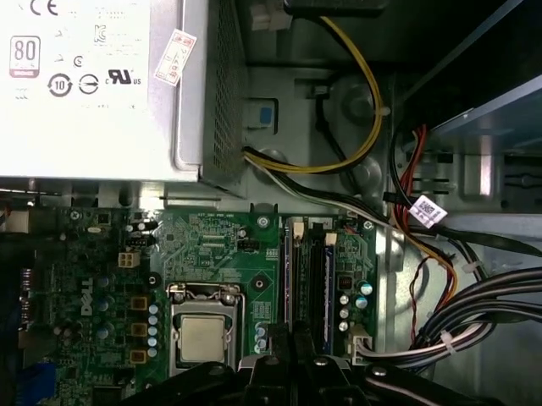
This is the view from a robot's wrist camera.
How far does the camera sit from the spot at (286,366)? Around 105 mm
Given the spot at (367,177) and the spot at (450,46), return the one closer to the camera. The spot at (450,46)
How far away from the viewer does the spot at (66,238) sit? Around 234 mm
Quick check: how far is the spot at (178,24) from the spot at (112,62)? Around 21 mm
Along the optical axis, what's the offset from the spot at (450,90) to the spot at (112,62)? Around -82 mm
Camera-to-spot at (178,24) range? Around 94 mm
